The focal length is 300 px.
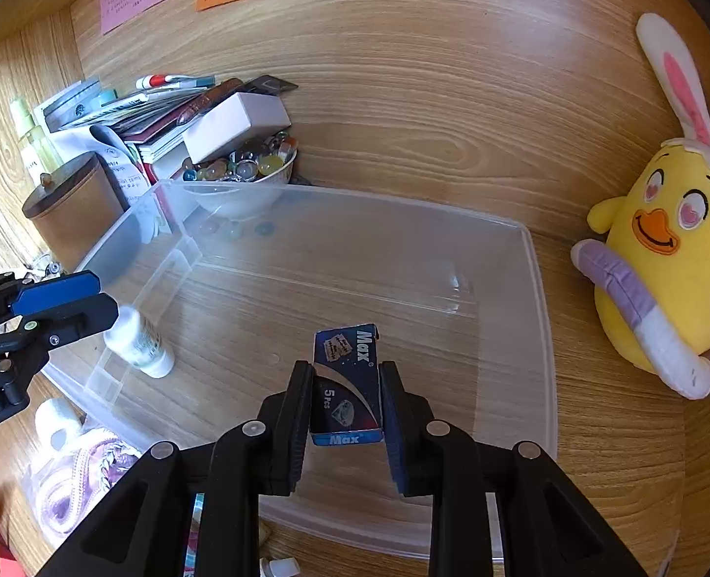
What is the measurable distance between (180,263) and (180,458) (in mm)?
201

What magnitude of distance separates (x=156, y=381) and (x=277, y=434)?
14.9 centimetres

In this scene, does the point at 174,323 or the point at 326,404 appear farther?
the point at 174,323

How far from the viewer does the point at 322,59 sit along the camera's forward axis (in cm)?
20.6

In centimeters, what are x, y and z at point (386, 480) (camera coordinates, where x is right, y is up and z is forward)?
(1.8, -9.9, 13.5)

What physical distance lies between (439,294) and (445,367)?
0.175ft

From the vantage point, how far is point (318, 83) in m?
0.225

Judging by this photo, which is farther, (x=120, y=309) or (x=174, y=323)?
(x=174, y=323)

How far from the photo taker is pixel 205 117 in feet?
0.652

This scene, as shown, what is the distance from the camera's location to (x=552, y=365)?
9.8cm

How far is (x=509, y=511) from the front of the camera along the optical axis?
5.2 centimetres

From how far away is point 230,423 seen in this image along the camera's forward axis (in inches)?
6.01

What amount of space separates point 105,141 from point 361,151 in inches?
9.44

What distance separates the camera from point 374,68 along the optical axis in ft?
0.669

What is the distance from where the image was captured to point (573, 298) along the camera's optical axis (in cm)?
21.1

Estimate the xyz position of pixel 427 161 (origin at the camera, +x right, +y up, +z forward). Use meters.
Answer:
(0.067, 0.116, 0.255)

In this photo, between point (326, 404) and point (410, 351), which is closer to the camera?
point (326, 404)

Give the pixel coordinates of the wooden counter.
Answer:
(618,437)
